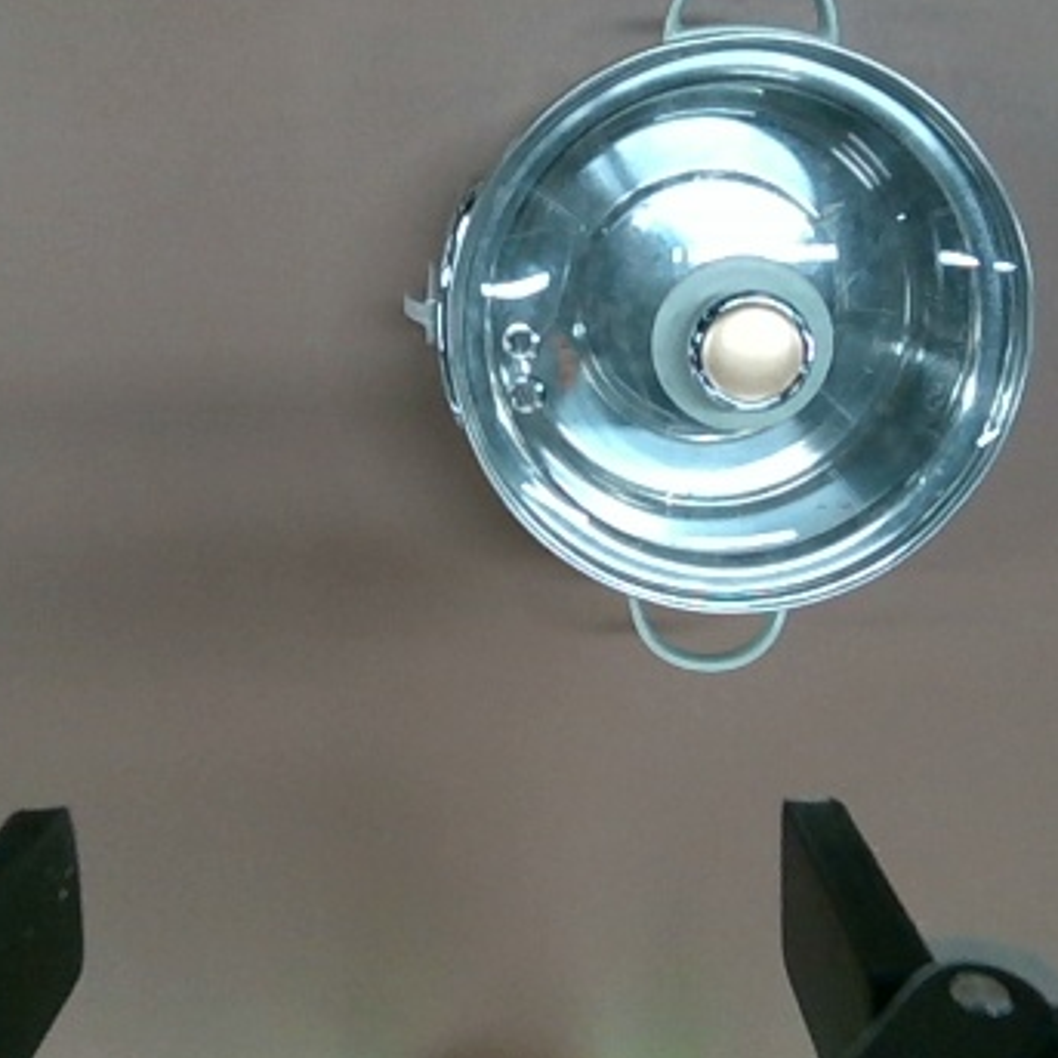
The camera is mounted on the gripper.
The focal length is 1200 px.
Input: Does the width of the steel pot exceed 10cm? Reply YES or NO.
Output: YES
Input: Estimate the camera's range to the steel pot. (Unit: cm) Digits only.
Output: 44.0
